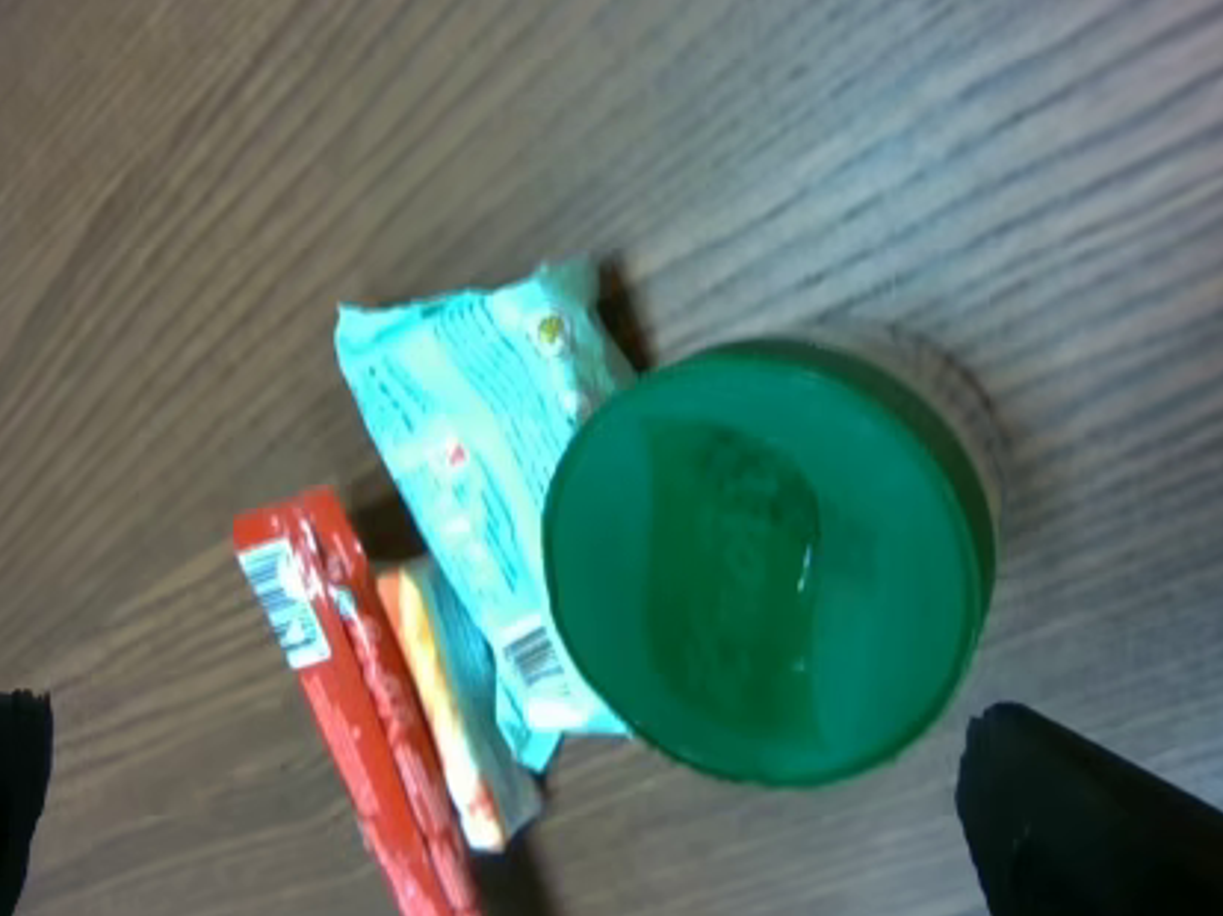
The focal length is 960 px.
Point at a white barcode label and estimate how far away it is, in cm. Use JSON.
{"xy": [270, 565], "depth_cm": 24.8}
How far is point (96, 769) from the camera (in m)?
0.359
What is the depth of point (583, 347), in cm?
21.0
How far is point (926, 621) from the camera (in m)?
0.129
